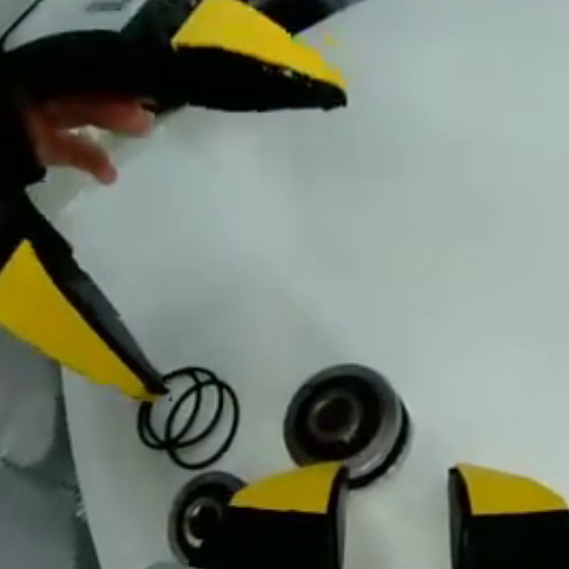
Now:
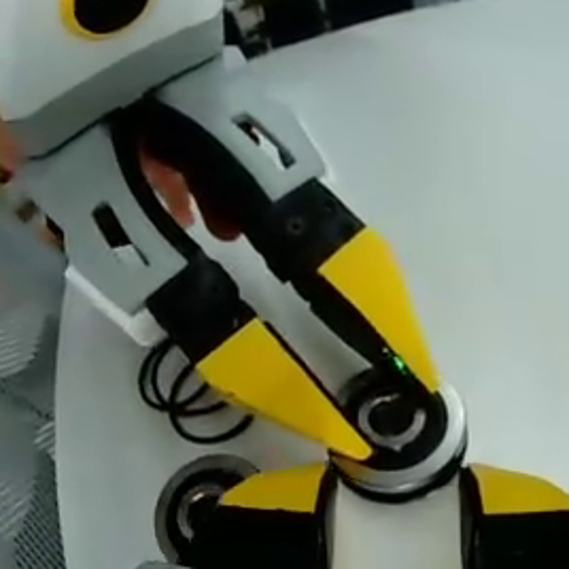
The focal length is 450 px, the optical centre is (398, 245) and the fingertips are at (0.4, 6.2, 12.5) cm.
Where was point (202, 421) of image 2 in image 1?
[195, 448]
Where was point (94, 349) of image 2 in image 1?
[98, 416]
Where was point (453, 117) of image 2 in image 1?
[370, 118]
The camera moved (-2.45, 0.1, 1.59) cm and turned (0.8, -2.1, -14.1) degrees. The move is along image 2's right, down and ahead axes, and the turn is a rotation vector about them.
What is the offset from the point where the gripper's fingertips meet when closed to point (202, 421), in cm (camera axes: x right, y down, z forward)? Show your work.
Match in image 1: (195, 448)
Lens distortion: too large to triangulate
Estimated depth ≈ 14.8 cm
Right of the camera ≈ -7.3 cm
Down from the camera ≈ 6.6 cm
From the fingertips = (right, down, depth) − fingertips = (-7.3, 6.6, 14.8) − (0.4, 6.2, 12.5) = (-7.7, 0.4, 2.3) cm
Between the fingers? no
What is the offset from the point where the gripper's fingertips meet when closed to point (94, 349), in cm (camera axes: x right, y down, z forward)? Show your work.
Match in image 1: (98, 416)
Lens distortion: too large to triangulate
Estimated depth ≈ 18.1 cm
Right of the camera ≈ -15.0 cm
Down from the camera ≈ 5.1 cm
From the fingertips = (right, down, depth) − fingertips = (-15.0, 5.1, 18.1) − (0.4, 6.2, 12.5) = (-15.4, -1.1, 5.6) cm
Between the fingers? no
